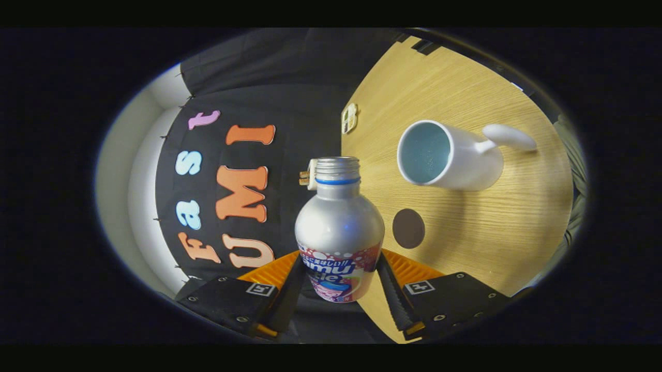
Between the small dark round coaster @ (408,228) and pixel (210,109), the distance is 98.9 cm.
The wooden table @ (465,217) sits 13.6 cm from the camera.
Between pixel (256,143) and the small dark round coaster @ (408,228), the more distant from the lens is pixel (256,143).
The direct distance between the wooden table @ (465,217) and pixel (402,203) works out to 11.8 cm.
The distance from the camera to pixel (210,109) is 58.1 cm.
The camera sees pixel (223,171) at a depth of 64.7 cm.
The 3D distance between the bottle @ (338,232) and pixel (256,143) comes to 72.0 cm.
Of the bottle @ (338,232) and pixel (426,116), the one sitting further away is pixel (426,116).
